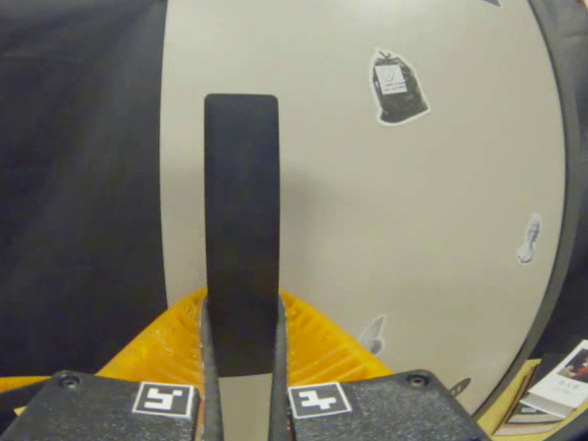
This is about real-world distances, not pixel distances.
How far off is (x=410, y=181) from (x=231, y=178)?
108mm

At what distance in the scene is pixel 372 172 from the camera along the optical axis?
0.176 meters

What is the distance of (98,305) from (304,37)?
449mm

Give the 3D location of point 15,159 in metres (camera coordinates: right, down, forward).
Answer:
(-0.351, -0.074, 0.293)

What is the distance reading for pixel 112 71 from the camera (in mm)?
370

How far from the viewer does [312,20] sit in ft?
0.512

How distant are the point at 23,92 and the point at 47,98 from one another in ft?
0.122

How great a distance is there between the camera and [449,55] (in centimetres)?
17.1

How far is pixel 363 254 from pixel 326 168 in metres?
0.059

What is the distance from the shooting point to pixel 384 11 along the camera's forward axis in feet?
0.532

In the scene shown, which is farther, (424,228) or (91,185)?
(91,185)

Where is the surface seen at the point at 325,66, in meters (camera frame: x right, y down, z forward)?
(0.021, -0.097, 0.163)

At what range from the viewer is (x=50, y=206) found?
0.335 metres

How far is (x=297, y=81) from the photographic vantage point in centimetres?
16.1

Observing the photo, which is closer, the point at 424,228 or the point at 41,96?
the point at 424,228

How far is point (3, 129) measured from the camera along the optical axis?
0.273 m

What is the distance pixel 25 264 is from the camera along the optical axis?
313 mm

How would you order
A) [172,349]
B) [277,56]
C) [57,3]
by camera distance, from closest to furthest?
[172,349], [277,56], [57,3]

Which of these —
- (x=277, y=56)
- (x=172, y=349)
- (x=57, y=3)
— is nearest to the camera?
(x=172, y=349)

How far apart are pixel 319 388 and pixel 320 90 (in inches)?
6.21

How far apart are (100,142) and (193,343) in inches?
15.67

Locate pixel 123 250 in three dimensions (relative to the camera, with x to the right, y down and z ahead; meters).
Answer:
(-0.240, 0.057, 0.415)

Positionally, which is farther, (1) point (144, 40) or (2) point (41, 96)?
(1) point (144, 40)
